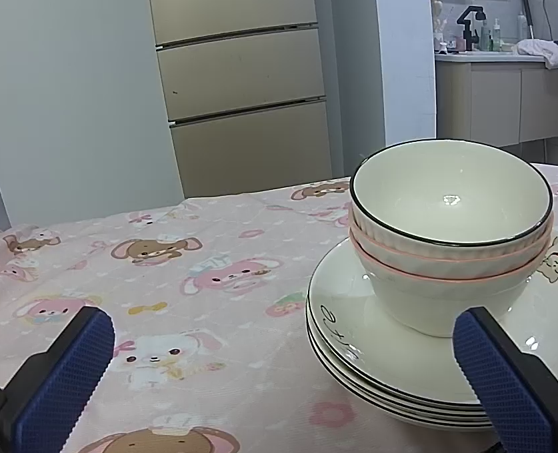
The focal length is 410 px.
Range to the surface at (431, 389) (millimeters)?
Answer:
191 millimeters.
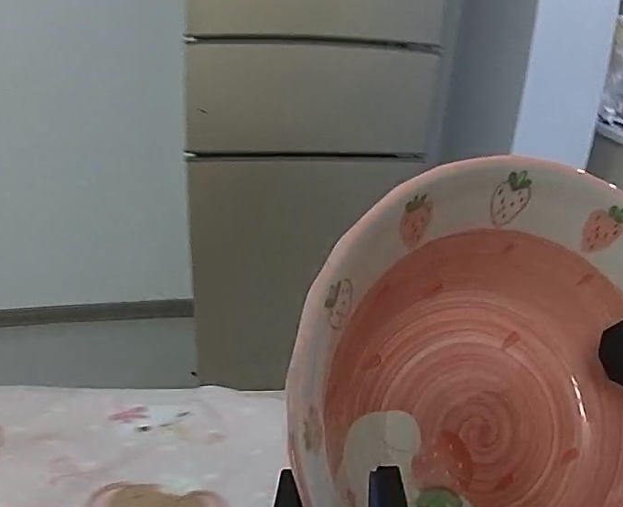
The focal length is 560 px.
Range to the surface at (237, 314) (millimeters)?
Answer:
1350 millimeters.
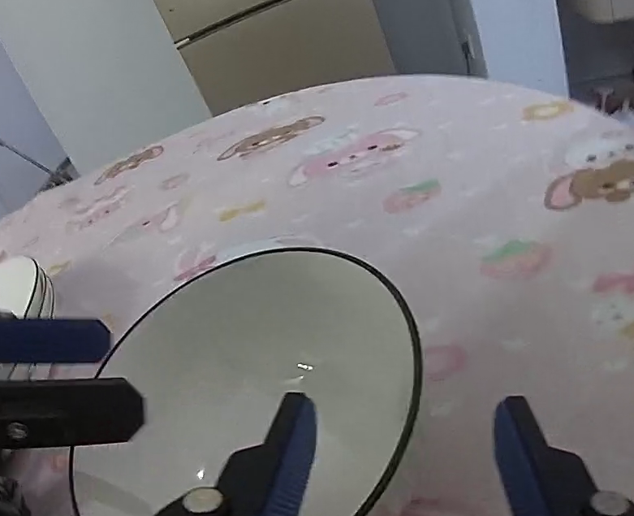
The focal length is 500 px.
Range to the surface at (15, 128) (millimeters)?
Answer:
3103 millimeters.
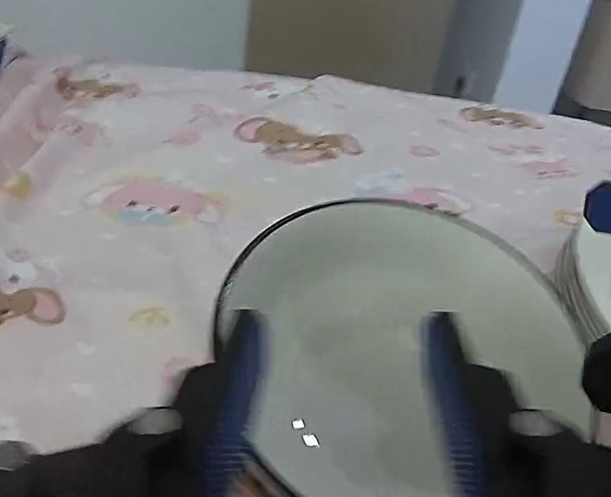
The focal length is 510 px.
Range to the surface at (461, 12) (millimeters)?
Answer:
1651 millimeters.
